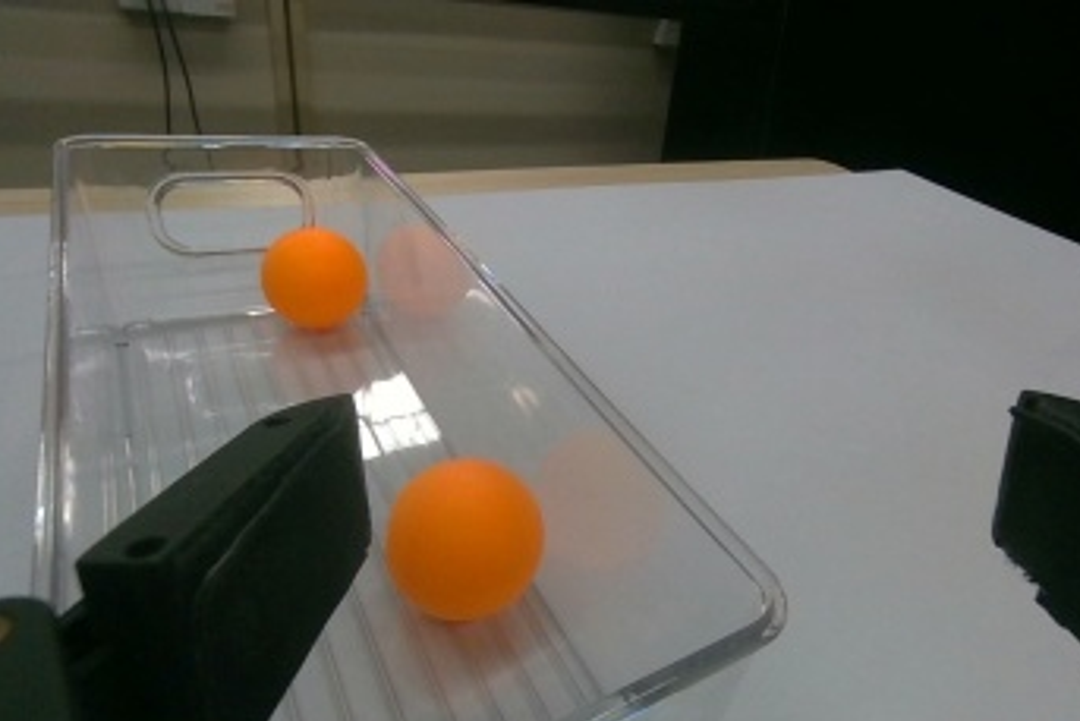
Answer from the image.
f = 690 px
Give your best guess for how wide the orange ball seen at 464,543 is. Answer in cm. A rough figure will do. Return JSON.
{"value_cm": 4}
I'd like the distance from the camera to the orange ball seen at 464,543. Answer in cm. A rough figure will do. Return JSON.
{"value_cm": 16}
